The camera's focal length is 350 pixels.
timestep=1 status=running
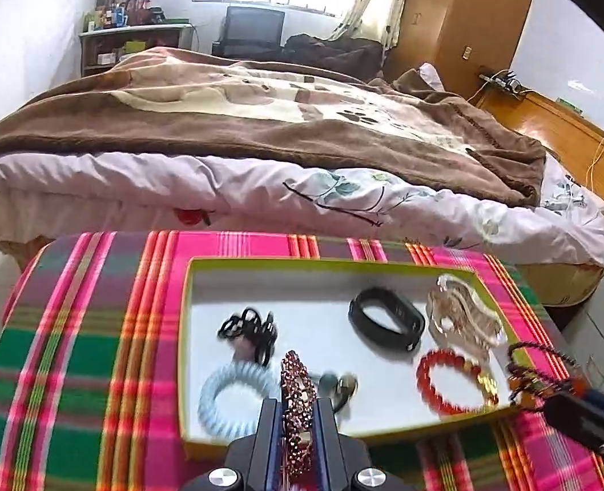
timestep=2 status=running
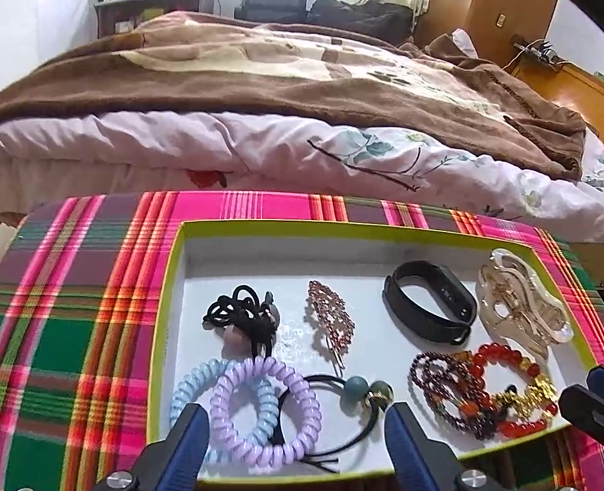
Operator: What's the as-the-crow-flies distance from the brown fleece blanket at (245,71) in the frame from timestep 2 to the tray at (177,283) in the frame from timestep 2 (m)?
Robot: 0.725
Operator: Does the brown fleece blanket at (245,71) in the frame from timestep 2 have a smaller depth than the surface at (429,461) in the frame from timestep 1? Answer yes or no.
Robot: No.
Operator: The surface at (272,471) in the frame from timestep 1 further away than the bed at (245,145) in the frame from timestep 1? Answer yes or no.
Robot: No.
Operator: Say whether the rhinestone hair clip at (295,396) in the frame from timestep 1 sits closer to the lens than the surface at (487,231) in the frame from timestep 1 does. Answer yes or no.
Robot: Yes.
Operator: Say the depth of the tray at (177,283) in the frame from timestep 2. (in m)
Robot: 0.199
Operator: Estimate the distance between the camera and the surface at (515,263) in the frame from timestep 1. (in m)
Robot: 0.774
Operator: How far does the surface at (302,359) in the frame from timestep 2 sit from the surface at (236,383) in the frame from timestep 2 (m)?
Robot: 0.044
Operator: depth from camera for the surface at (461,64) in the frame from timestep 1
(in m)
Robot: 1.834
